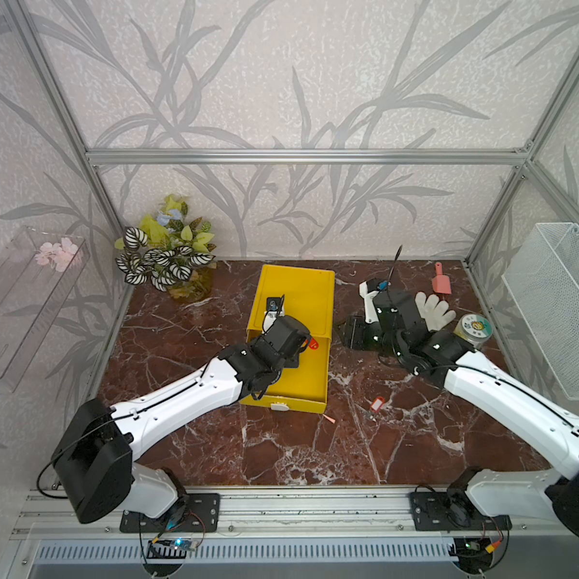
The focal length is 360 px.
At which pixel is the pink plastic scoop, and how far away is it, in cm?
(442, 285), 113.2 cm
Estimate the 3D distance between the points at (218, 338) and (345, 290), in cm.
42.9
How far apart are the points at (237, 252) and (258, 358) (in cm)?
70.9
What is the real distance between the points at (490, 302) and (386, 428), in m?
0.602
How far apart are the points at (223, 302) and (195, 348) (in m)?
0.178
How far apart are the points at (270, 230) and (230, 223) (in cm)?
13.4
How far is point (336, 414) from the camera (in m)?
0.889
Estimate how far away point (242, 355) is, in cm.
58.4
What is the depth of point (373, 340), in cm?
66.7
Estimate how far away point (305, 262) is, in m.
1.250
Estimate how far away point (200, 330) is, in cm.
104.6
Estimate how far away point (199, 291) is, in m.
1.116
